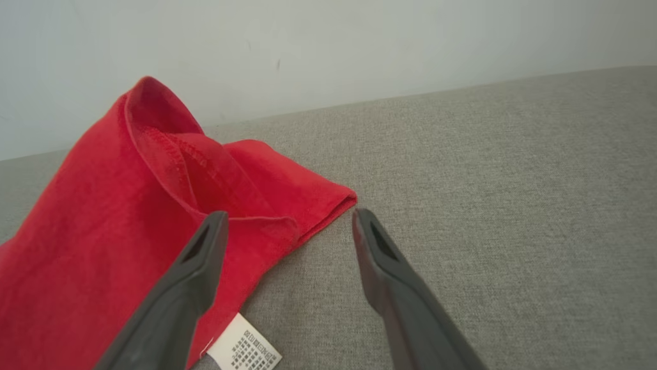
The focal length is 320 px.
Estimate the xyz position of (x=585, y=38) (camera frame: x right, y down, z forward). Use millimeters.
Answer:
(316, -180, 400)

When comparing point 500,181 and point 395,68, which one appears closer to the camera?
point 500,181

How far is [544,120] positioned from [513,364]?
0.187 meters

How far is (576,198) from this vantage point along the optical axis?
0.620 ft

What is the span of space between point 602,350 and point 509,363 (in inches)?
1.55

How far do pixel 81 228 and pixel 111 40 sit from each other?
413 mm

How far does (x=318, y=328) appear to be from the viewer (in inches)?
5.91

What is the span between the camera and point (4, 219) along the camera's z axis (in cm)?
23.5

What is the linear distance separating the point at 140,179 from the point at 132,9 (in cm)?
38.4

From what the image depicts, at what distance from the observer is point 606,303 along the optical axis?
14.7cm

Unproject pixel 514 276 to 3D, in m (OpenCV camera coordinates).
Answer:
(0.090, 0.045, 0.159)

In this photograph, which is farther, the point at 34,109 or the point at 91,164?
the point at 34,109

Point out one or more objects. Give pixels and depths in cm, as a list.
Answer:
- label [244,355]: 14.5 cm

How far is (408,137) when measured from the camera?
0.247m

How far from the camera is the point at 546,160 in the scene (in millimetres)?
213

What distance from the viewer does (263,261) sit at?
0.161 meters

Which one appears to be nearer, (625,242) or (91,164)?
(91,164)

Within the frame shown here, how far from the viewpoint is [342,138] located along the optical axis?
25.7cm
